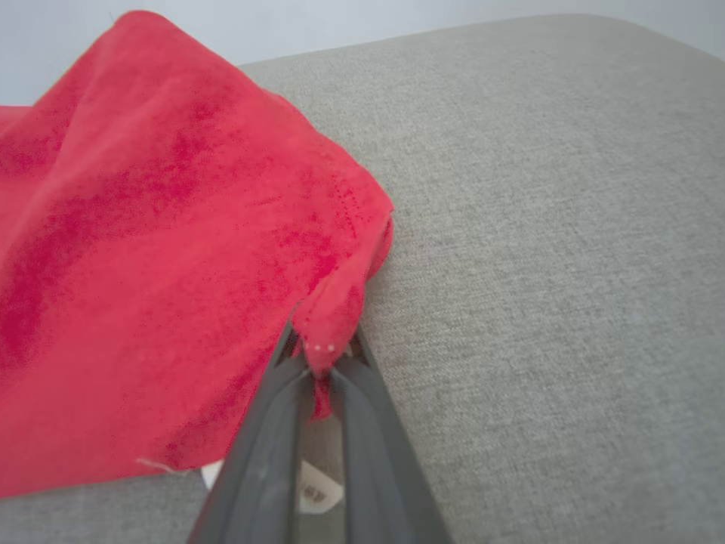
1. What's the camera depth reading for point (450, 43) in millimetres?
296 mm
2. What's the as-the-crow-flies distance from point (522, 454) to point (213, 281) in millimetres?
104 mm
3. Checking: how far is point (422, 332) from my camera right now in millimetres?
118 mm
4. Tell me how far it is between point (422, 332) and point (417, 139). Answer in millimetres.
112 mm
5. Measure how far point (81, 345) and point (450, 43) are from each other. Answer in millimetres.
313 mm
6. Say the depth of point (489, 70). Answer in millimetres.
248 mm
